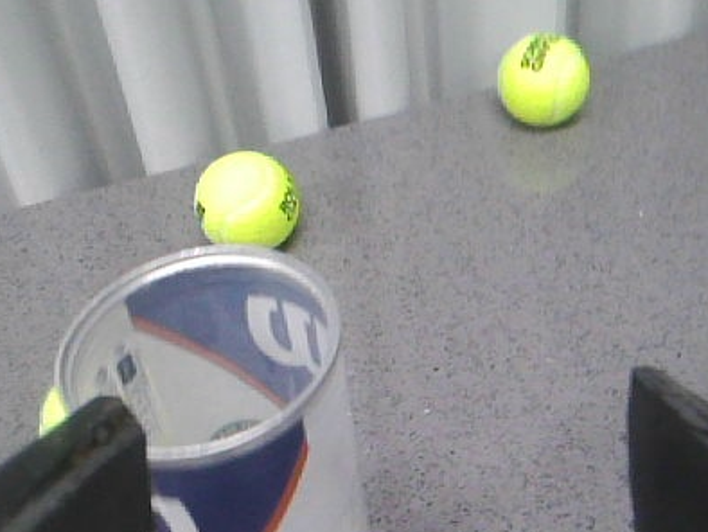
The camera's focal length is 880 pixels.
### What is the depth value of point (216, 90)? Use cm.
About 68.5 centimetres.

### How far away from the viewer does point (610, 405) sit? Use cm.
Close to 46.3 centimetres.

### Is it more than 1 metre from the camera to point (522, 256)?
No

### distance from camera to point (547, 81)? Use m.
About 0.628 metres from the camera.

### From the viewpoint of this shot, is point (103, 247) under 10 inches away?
No

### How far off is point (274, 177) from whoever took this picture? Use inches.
About 22.1 inches.

